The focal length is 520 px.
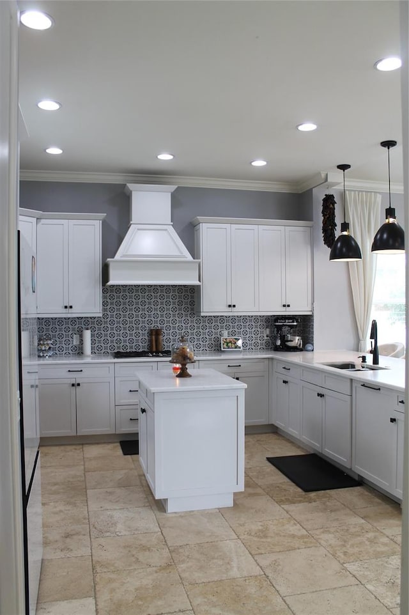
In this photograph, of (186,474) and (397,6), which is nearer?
(397,6)

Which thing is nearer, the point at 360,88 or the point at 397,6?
the point at 397,6

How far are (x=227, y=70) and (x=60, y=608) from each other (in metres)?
3.07

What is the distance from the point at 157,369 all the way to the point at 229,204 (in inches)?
84.1

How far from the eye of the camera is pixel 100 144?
4641 mm

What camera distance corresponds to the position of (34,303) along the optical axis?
108 inches

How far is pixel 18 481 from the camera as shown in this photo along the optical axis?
1314 millimetres

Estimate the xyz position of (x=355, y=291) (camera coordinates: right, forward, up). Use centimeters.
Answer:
(176, 607, 19)

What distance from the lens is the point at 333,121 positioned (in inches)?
161

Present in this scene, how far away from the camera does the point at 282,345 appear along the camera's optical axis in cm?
612

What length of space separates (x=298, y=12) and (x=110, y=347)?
411 centimetres

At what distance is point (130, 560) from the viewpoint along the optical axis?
2.98m

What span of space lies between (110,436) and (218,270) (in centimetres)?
214

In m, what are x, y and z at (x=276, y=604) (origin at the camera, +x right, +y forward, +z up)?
(0.35, 2.54, -1.44)

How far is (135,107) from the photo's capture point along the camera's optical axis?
148 inches

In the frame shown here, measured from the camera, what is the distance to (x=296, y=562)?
2.95 meters

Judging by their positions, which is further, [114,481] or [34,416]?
[114,481]

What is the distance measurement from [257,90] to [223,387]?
2.03 meters

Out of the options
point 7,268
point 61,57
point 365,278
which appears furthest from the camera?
point 365,278

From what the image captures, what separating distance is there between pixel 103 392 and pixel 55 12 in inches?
143

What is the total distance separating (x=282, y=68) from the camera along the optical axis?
3154 millimetres

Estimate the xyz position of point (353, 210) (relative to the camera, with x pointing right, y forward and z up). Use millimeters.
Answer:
(1732, 6066, 1131)

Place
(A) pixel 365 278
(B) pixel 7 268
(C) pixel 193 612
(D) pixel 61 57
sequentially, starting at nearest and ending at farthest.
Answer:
1. (B) pixel 7 268
2. (C) pixel 193 612
3. (D) pixel 61 57
4. (A) pixel 365 278
